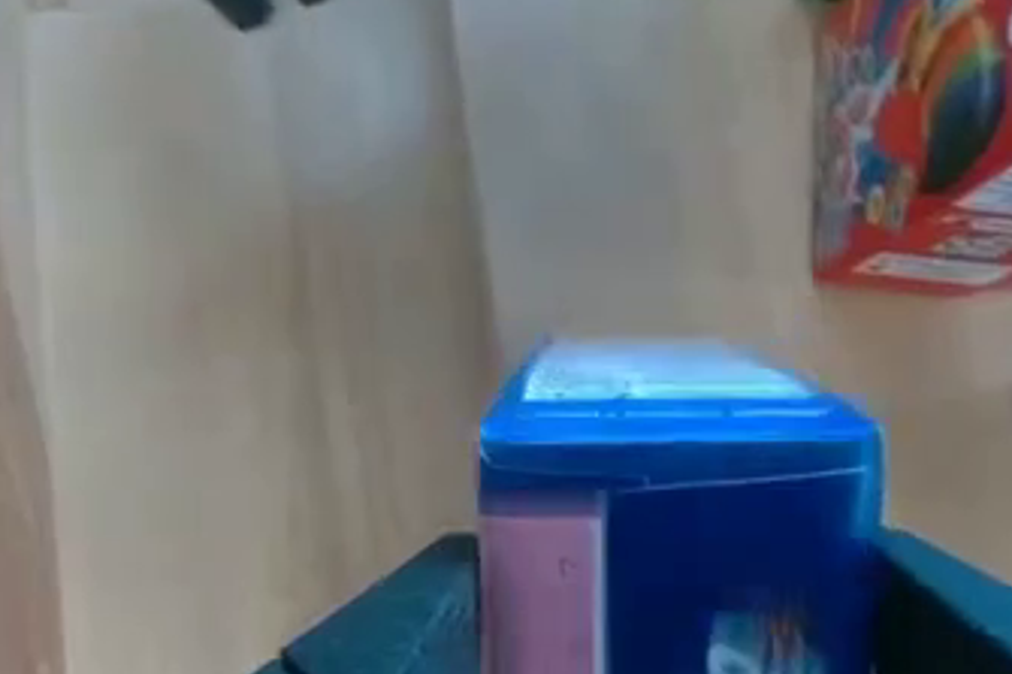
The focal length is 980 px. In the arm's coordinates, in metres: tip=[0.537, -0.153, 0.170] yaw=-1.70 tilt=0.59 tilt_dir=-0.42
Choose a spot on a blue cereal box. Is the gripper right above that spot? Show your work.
Blue cereal box: at (687, 651)
Going straight down, the gripper lands at: (690, 571)
Gap right in the picture ≈ -0.004 m
Gap up in the picture ≈ -0.008 m
Picture right, in the arm's axes = (cos(yaw), sin(yaw)) = (cos(-1.70), sin(-1.70)) = (-0.129, -0.992)
Picture up, in the arm's axes = (-sin(yaw), cos(yaw)) = (0.992, -0.129)
Move = gap right · picture right + gap up · picture up = -0.004 · (-0.129, -0.992) + (-0.008) · (0.992, -0.129) = (-0.007, 0.005) m
Target = tip + move = (0.537, -0.153) + (-0.007, 0.005) = (0.530, -0.148) m
Distance to move = √((-0.007)² + 0.005²) = 0.009 m
Lined up (within 0.02 m)? 0.009 < 0.02, so yes
